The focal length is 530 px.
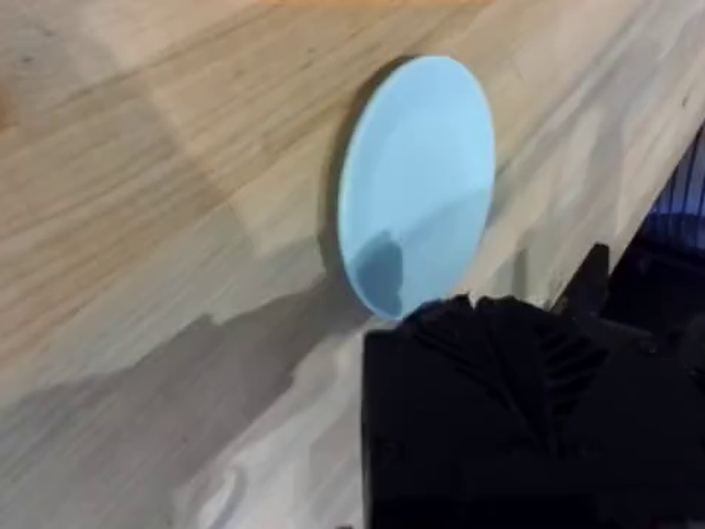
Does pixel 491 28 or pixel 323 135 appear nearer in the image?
pixel 323 135

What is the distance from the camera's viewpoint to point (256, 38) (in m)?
0.16

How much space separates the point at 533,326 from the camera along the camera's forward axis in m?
0.17

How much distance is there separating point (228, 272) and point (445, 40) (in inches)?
5.55

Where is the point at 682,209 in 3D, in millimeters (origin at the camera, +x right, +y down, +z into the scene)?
(775, -129, 1261)

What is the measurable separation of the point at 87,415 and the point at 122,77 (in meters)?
0.09

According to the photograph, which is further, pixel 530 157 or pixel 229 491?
pixel 530 157

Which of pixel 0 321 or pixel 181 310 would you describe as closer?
pixel 0 321

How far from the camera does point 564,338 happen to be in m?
0.17

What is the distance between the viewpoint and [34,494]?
0.14 metres

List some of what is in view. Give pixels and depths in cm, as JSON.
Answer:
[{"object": "plate", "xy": [417, 182], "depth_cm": 23.3}]

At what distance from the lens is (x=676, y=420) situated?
5.26 inches

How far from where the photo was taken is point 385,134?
0.689 ft

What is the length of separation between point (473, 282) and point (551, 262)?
0.12 metres

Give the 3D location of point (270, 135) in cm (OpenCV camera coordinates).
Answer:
(-2.6, -4.2, 17.4)

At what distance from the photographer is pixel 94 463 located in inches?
6.06

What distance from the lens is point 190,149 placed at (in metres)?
0.15

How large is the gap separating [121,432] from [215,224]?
0.223ft
